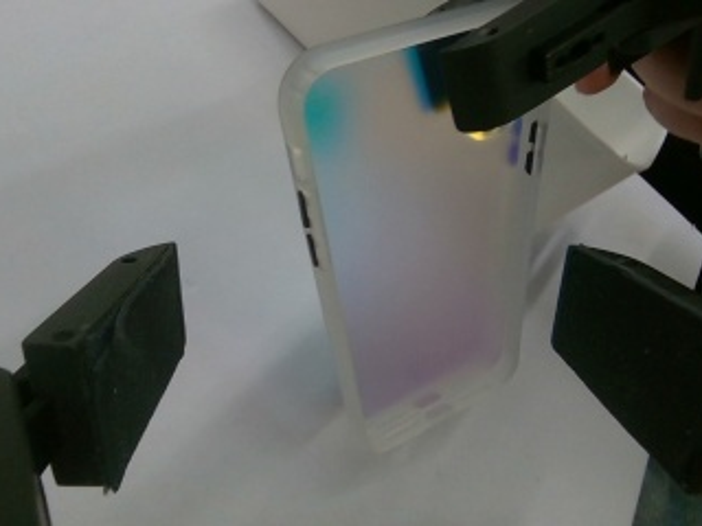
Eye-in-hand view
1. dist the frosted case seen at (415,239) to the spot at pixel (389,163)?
2.9 centimeters
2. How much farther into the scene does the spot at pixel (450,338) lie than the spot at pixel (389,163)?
5.2 centimeters
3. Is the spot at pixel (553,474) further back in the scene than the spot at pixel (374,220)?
yes
